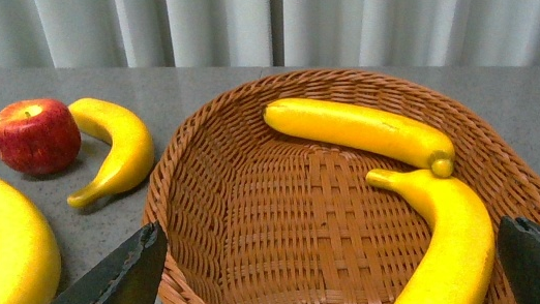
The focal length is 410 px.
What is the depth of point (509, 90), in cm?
55.4
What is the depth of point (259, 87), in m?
0.408
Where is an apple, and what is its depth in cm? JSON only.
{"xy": [35, 131], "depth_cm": 36.0}
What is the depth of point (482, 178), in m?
0.307
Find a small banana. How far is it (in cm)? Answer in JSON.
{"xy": [396, 137], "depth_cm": 35.3}
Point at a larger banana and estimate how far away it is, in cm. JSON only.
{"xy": [20, 281], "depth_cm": 23.3}
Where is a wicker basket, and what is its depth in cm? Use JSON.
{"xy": [291, 261], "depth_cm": 28.4}
